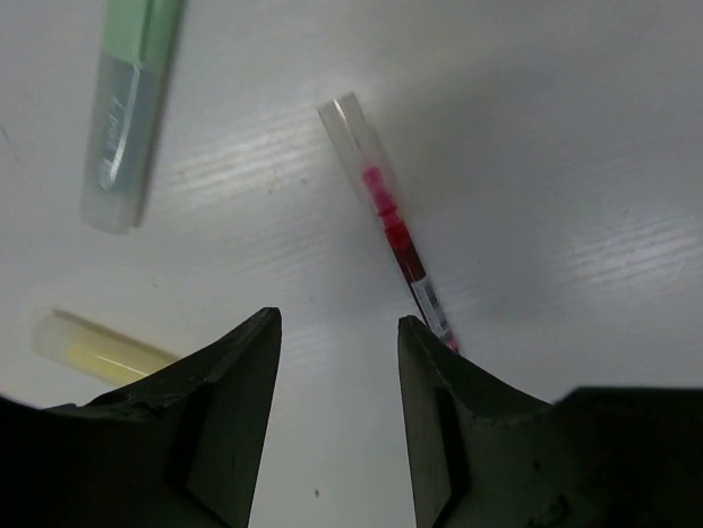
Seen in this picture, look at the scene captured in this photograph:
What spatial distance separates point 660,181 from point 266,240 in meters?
0.168

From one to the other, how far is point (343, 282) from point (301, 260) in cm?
2.2

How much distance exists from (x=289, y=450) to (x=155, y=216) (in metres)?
0.145

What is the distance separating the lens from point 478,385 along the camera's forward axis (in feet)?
0.275

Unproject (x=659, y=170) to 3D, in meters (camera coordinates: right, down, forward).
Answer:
(0.124, -0.038, 0.176)

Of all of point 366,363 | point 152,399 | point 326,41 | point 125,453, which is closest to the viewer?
point 125,453

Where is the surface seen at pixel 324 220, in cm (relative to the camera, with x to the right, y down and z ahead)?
(-1.2, -1.9, 19.8)

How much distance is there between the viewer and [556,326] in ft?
0.673

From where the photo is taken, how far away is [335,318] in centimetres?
21.5

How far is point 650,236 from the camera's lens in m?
0.186

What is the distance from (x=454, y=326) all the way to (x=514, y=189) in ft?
0.225

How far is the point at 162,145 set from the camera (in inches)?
7.59

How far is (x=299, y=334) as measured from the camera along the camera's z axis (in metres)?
0.220

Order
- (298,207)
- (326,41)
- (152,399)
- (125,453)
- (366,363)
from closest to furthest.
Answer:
1. (125,453)
2. (152,399)
3. (326,41)
4. (298,207)
5. (366,363)

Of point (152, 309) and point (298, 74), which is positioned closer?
point (298, 74)

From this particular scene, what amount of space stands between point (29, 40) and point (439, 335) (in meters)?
0.215

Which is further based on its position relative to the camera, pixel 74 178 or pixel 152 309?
pixel 152 309

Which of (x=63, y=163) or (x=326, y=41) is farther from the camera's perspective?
(x=63, y=163)

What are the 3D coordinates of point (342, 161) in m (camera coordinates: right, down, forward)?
(-0.004, -0.043, 0.188)

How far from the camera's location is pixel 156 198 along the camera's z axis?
0.202 m

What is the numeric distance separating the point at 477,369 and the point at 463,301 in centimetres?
11.4

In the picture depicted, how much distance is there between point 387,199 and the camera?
190mm

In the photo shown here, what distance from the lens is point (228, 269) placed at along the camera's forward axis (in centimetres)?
21.1
